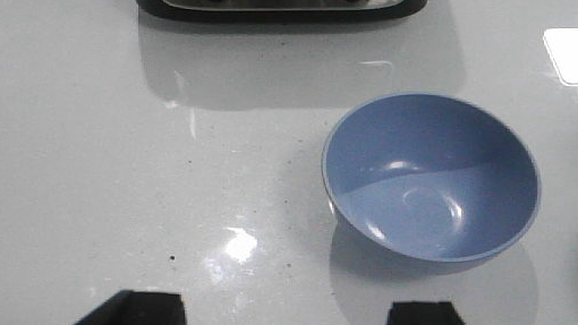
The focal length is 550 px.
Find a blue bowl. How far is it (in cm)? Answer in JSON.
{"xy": [428, 182], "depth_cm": 40.3}
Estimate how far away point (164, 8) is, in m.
0.48
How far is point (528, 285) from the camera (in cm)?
36.4
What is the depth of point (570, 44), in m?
0.50
